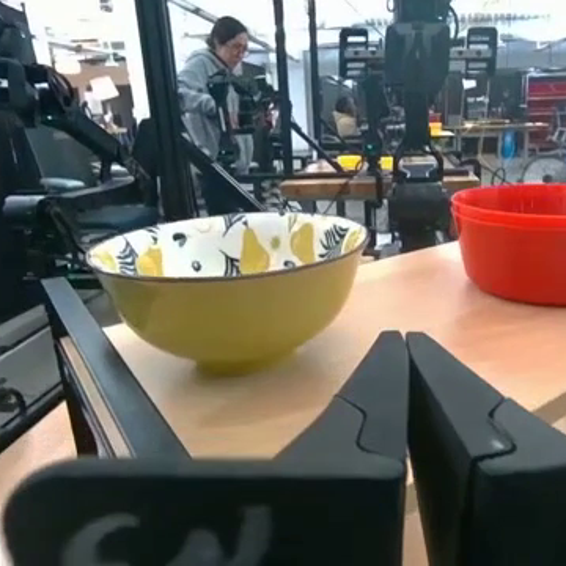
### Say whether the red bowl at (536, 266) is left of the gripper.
No.

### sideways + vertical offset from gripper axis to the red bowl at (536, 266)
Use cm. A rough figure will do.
9 right, 3 down

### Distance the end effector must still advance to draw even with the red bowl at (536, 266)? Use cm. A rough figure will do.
16

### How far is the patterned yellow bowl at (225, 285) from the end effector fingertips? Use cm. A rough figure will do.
8

